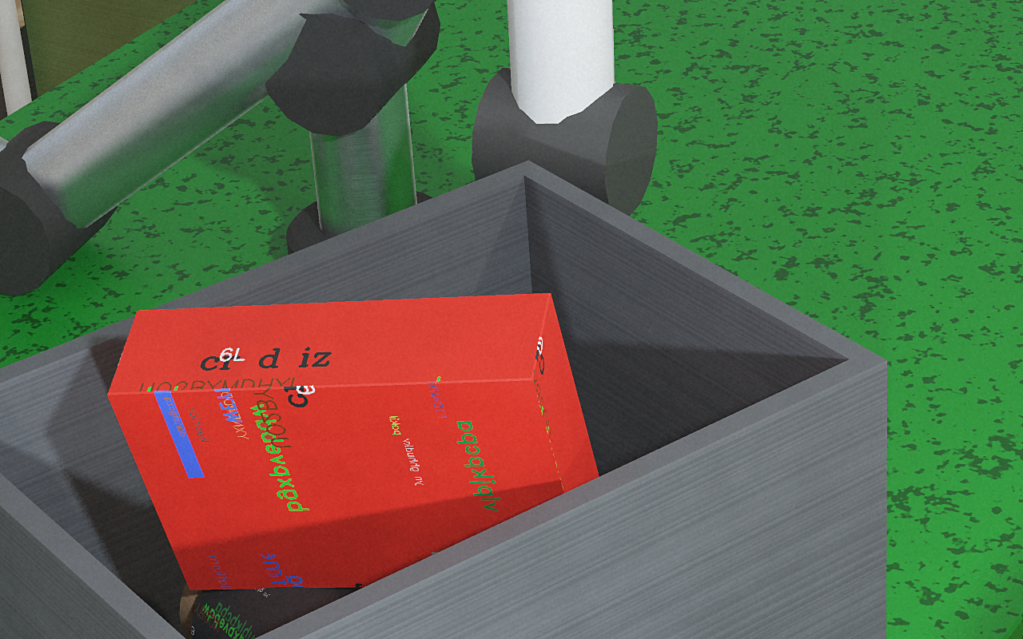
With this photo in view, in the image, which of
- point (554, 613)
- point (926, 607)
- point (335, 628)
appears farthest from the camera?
point (926, 607)

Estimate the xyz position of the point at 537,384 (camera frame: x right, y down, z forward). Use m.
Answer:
(0.012, 0.030, 1.306)

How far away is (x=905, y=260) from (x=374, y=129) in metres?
0.38

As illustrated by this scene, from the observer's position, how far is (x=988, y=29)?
2.25 metres

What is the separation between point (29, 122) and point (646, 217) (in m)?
0.52

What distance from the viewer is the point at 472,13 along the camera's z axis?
2.34 meters

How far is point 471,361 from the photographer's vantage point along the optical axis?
1314 mm

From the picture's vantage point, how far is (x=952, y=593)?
160.1 cm

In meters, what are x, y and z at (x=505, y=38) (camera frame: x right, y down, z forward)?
(-0.005, -0.229, 2.292)

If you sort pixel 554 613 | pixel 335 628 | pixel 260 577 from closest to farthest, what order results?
pixel 335 628 < pixel 554 613 < pixel 260 577

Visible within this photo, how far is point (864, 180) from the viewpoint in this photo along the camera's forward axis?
2.04m

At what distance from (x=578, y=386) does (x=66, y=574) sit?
0.42m

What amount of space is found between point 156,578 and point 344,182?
433 millimetres

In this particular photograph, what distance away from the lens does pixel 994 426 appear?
1747mm

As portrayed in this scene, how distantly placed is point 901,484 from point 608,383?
0.695 feet

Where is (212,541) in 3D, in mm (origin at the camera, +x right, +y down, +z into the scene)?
(-150, 112, 1416)

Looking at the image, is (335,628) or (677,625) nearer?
(335,628)

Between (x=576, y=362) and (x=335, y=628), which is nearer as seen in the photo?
(x=335, y=628)

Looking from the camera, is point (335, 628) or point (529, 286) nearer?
point (335, 628)

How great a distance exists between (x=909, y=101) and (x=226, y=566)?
895 millimetres

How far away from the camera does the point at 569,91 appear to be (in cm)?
166.0

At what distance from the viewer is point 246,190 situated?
6.852 feet

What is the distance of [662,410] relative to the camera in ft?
5.14
